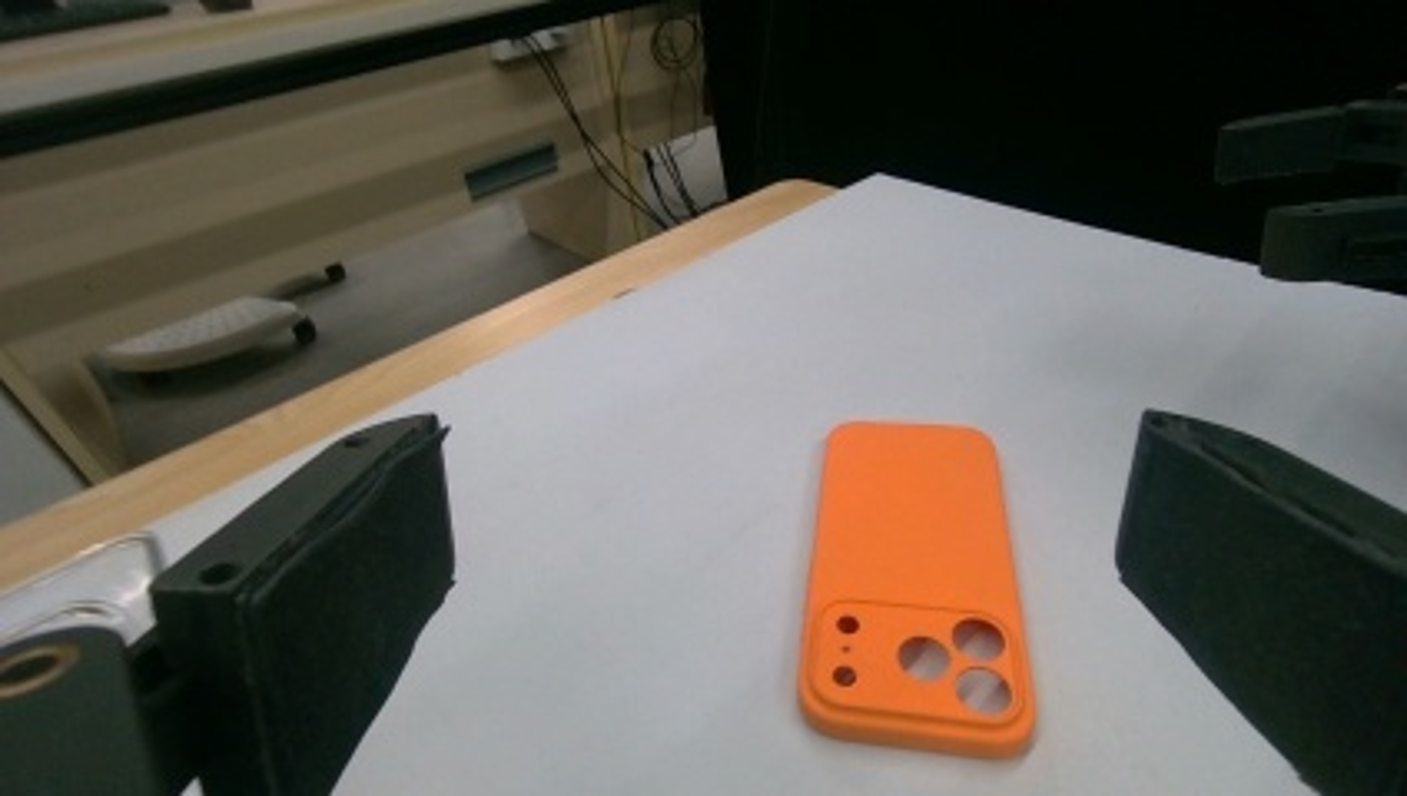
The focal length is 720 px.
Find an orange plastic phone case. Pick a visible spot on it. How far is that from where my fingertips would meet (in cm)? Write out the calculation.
Where the fingertips would meet: pixel (771, 439), depth ≈ 11.2 cm
Orange plastic phone case: pixel (917, 671), depth ≈ 24.5 cm
Forward = object depth − fingertip depth = 24.5 − 11.2 = 13.3 cm
Right of the fingertips ≈ 6.3 cm
Down from the fingertips ≈ 8.8 cm
Total distance = √(forward² + right² + down²) = √(13.3² + 6.3² + 8.8²) = 17.1 cm
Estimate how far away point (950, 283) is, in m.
0.462
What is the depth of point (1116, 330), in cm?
40.1
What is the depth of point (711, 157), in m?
1.922
